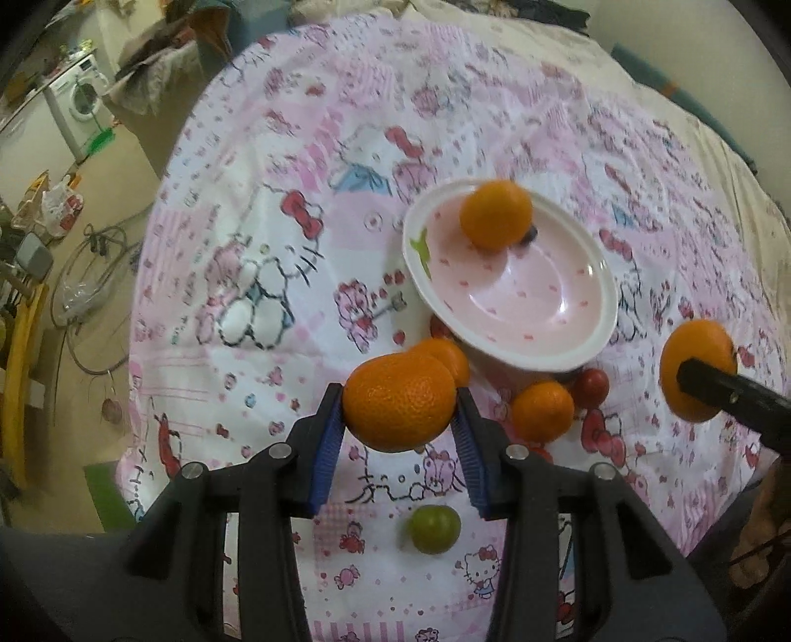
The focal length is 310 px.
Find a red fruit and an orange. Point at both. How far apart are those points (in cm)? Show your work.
Red fruit: at (589, 391), depth ≈ 18.6 cm
Orange: at (399, 400), depth ≈ 9.9 cm
Gap across the image ≈ 14.2 cm
Depth gap = 18.6 - 9.9 = 8.7 cm
Total distance = √(gap across the image² + depth gap²) = √(14.2² + 8.7²) = 16.7 cm
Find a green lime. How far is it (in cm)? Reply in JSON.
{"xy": [435, 527], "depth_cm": 13.7}
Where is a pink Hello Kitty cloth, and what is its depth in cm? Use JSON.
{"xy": [273, 279], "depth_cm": 18.8}
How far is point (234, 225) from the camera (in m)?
0.21
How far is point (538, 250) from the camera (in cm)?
26.8
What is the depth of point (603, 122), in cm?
40.3
